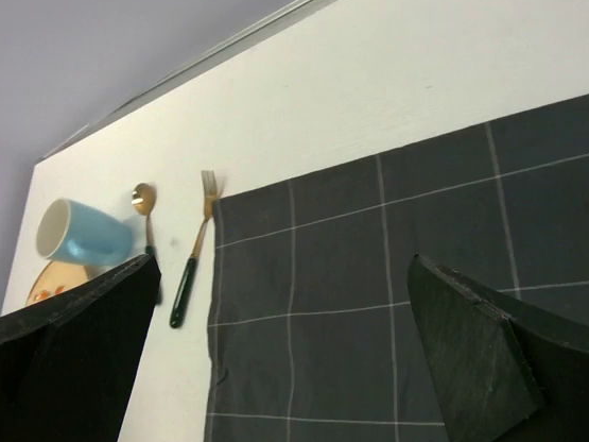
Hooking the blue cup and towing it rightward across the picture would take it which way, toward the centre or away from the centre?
Toward the centre.
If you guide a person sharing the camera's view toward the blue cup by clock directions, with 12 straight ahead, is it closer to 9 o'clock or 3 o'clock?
9 o'clock.
